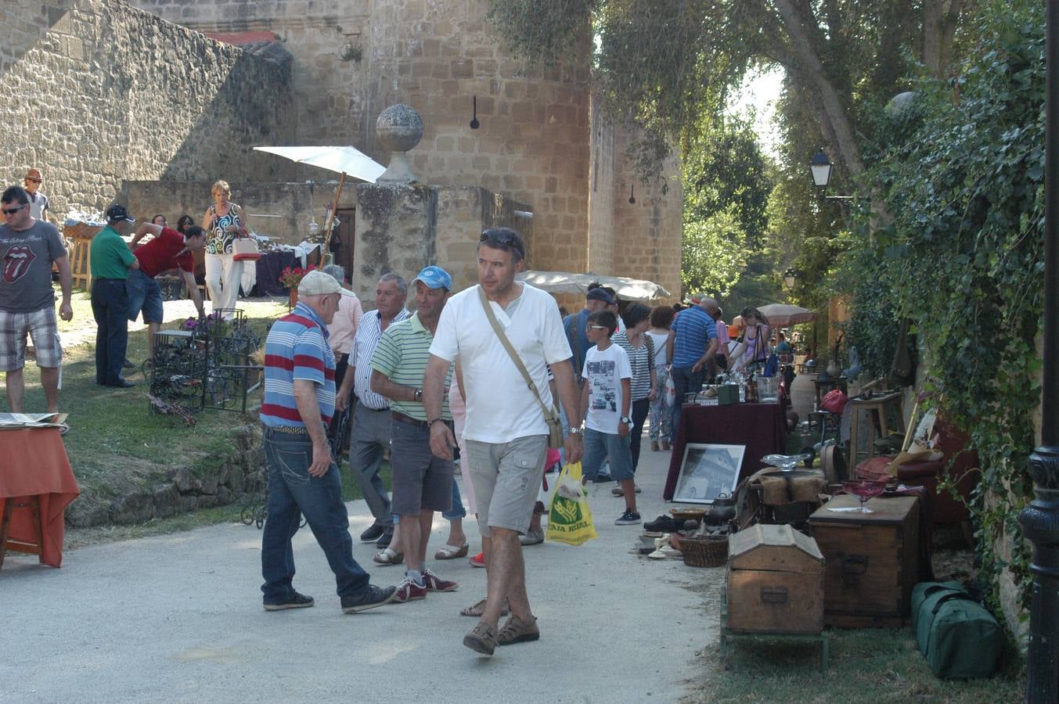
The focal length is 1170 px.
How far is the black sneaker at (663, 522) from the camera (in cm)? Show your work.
Edge pixels: (643, 523), (683, 524)
Actual size parallel to the image plane ~ 27.4 cm
Size in pixels = sqrt((683 - 643)**2 + (524 - 523)**2) = 40 px
Distance = focal length * actual size / size in pixels = 1170 * 27.4 / 40 = 801.5 cm
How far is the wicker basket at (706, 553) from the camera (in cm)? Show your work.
Edge pixels: (678, 548), (728, 548)
Actual size parallel to the image plane ~ 31.2 cm
Size in pixels = 728 - 678 = 50 px
Distance = focal length * actual size / size in pixels = 1170 * 31.2 / 50 = 730.1 cm
